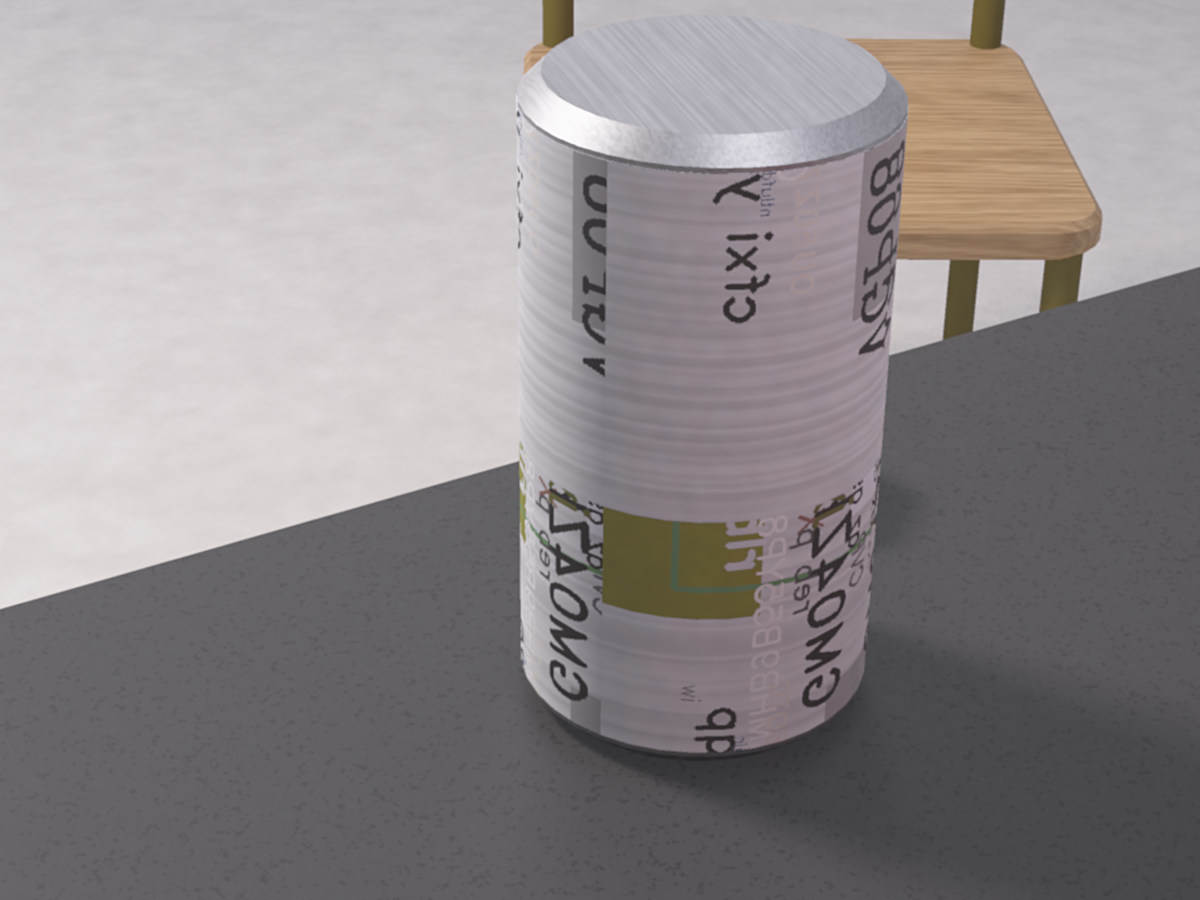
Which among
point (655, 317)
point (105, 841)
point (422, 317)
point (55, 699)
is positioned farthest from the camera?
point (422, 317)

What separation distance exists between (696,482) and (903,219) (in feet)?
4.455

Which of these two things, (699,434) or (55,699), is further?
(55,699)

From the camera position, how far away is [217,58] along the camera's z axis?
3.351 m

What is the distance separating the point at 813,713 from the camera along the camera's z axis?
0.423 metres

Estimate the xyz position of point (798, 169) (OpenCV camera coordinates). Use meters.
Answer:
(0.031, -0.044, 0.365)

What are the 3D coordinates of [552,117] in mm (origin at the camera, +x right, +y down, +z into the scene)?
(-8, -54, 376)

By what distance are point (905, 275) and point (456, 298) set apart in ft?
1.736

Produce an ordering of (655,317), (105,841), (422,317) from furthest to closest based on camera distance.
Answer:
(422,317) > (105,841) > (655,317)

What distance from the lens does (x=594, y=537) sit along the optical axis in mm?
403

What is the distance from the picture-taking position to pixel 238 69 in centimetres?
331.2

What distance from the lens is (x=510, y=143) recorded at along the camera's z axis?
3.075 m

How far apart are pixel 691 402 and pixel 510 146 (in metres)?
2.715

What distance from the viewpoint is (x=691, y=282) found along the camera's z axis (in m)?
0.372

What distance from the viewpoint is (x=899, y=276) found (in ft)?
8.932

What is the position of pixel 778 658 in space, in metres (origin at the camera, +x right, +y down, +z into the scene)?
(0.032, 0.037, 0.411)

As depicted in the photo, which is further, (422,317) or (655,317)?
(422,317)

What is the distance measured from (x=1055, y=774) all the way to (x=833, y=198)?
0.394ft

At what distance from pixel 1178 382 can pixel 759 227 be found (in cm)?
22.1

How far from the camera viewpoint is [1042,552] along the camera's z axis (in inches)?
19.22

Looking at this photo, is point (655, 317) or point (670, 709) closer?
point (655, 317)

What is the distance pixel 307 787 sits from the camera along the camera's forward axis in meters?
0.416
